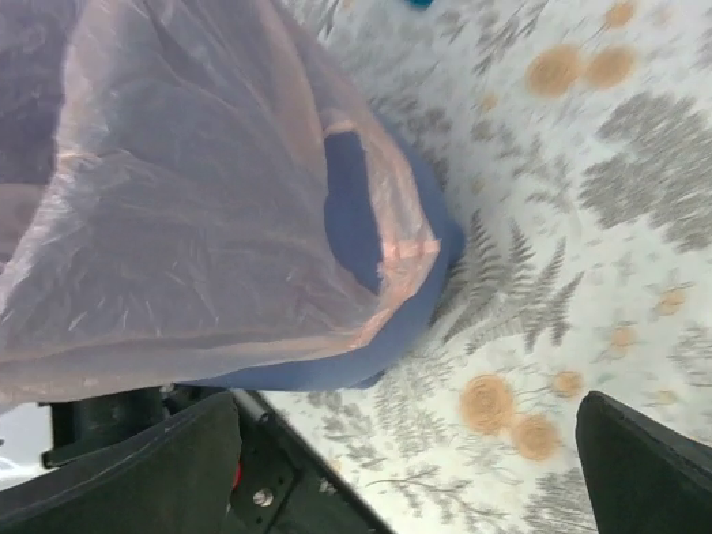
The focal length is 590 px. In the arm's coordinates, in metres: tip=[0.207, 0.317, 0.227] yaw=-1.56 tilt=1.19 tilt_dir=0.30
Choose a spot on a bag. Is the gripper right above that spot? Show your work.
Bag: at (139, 205)
Spot straight below the gripper: (650, 439)
Offset right in the image ≈ -0.105 m
Offset up in the image ≈ 0.077 m
Image right, in the arm's axes = (cos(yaw), sin(yaw)) = (cos(-1.56), sin(-1.56)) = (0.011, -1.000)
Image up, in the arm's axes = (-sin(yaw), cos(yaw)) = (1.000, 0.011)
Move = offset right × image right + offset up × image up = -0.105 × (0.011, -1.000) + 0.077 × (1.000, 0.011) = (0.076, 0.106) m
Target = tip + move = (0.207, 0.317) + (0.076, 0.106) = (0.283, 0.423) m
Length of the move = √(0.076² + 0.106²) = 0.130 m
Lined up (within 0.02 m)? 0.130 ≥ 0.02, so no
